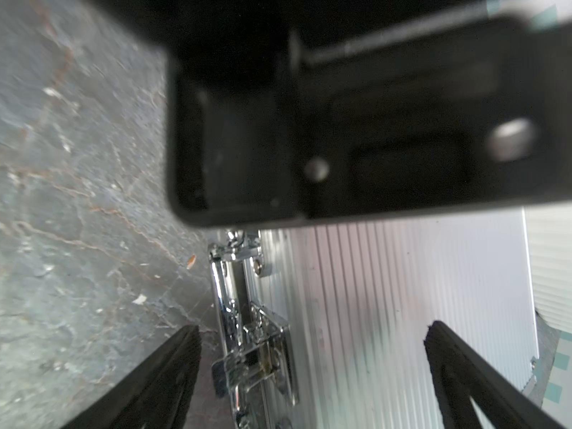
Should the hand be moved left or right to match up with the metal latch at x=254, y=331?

Confirmed: left.

